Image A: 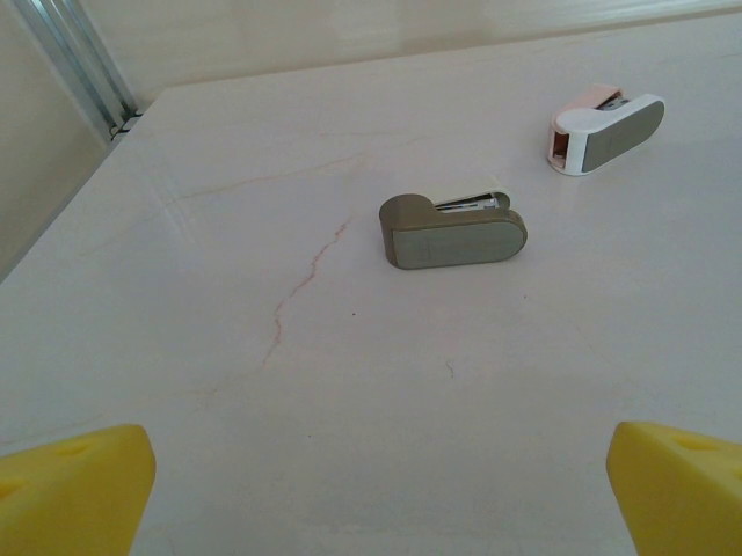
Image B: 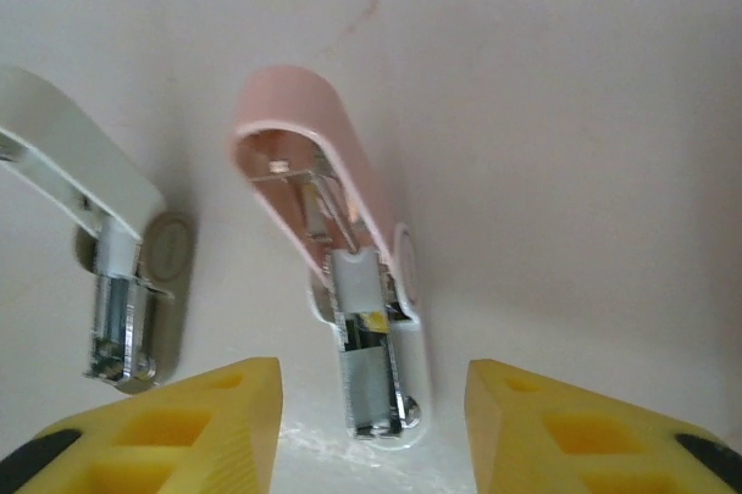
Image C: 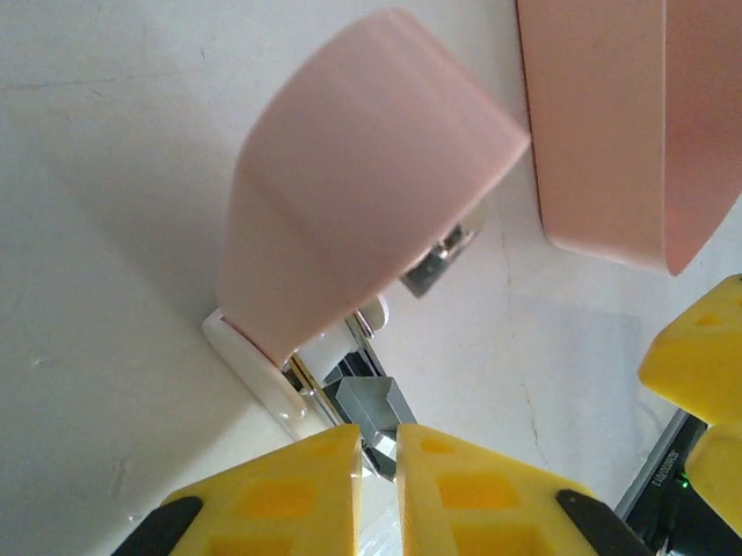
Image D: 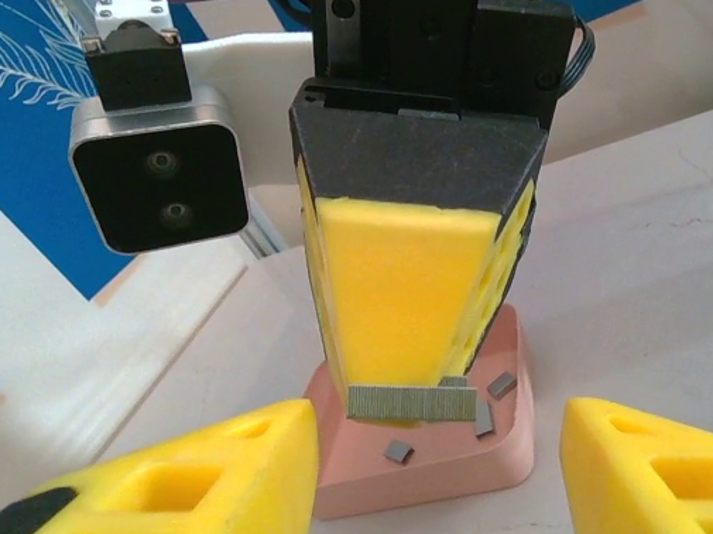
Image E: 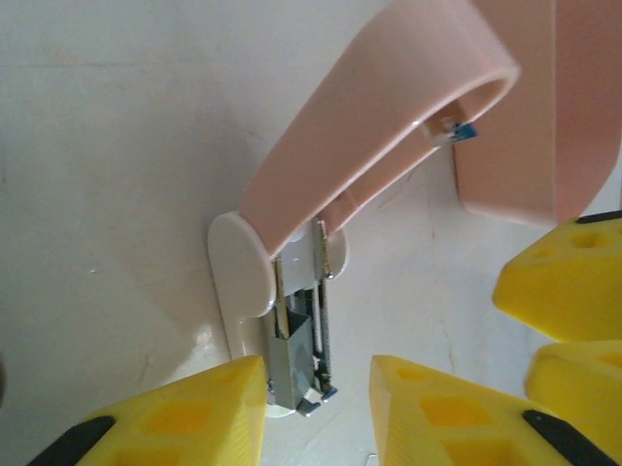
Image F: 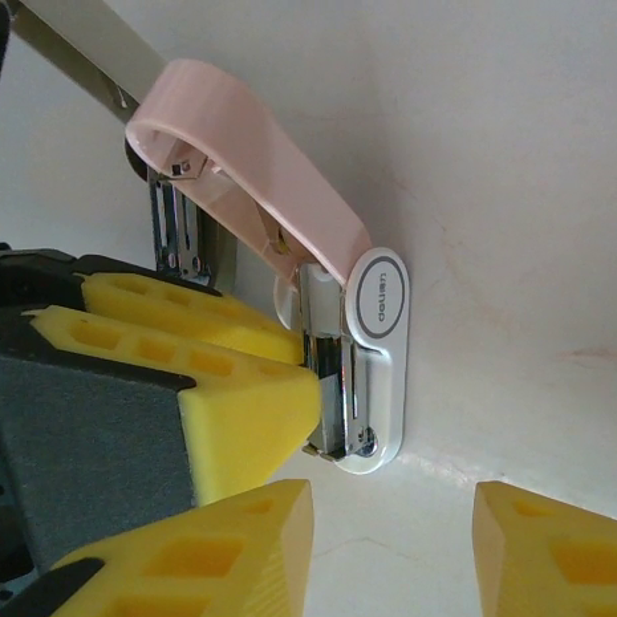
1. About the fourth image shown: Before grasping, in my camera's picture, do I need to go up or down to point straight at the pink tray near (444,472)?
down
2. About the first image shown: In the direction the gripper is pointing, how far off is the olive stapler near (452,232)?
4.9 inches
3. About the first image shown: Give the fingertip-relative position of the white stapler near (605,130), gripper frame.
4.7 inches to the right; 1.5 inches up; 7.0 inches forward
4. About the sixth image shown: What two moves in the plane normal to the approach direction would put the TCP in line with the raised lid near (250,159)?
1.1 inches to the left; 2.1 inches up
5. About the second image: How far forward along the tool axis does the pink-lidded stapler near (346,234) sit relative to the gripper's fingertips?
1.5 inches
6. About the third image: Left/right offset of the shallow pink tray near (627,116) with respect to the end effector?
2.9 inches to the right
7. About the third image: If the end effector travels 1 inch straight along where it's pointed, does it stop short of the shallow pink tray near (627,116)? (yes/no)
yes
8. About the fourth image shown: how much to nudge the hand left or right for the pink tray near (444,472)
0.2 inches to the right
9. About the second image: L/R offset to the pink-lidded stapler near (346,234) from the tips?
0.3 inches to the left
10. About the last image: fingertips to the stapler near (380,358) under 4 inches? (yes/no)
yes
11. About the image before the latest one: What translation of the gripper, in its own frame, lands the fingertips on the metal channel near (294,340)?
0.2 inches to the left; 0.2 inches up; 0.3 inches forward
